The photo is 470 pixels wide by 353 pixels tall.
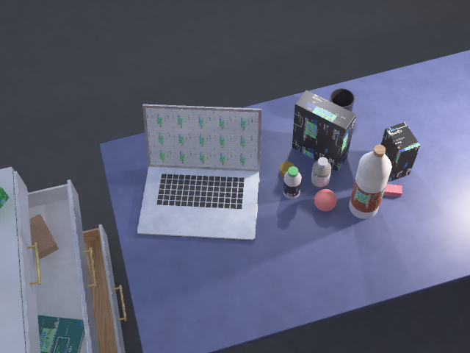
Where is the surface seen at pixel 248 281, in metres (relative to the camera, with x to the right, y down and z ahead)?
(0.039, 0.301, 1.791)

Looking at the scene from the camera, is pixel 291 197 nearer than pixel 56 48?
Yes

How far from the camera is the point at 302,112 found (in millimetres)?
1839

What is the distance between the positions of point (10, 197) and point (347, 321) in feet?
4.551

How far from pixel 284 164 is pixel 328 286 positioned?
1.358 ft

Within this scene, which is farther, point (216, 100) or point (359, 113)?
point (216, 100)

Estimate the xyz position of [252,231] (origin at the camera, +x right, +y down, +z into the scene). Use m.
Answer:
(0.052, 0.163, 1.860)

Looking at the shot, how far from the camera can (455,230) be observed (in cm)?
184.9

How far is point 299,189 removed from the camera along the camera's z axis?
1.907 meters

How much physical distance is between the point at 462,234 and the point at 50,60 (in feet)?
7.745

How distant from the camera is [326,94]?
213.2 cm

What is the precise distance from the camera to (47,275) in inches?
88.78

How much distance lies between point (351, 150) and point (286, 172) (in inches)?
9.28

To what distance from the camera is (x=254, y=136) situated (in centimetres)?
189.7

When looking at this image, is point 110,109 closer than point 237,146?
No

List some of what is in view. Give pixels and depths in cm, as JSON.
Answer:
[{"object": "bottle", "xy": [291, 183], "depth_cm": 185.0}, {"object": "laptop", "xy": [201, 172], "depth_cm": 197.4}]

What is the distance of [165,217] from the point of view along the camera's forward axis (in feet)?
6.220

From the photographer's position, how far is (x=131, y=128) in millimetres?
3073
